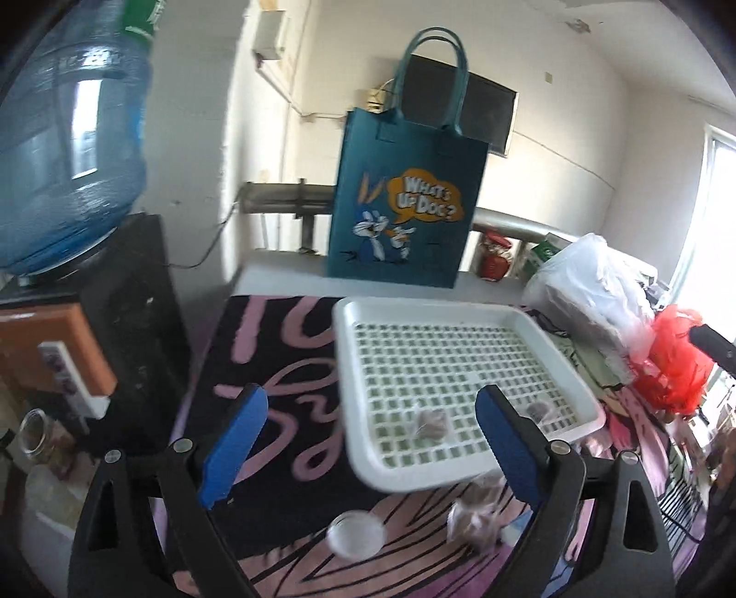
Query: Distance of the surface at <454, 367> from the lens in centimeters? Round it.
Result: 33cm
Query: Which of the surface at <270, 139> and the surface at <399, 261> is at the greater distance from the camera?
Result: the surface at <270, 139>
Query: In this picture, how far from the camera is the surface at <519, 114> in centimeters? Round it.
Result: 130cm
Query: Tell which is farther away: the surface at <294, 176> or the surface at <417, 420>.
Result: the surface at <294, 176>
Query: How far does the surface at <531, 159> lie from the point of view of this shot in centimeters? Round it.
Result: 148cm
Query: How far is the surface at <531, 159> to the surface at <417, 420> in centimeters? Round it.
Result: 197cm
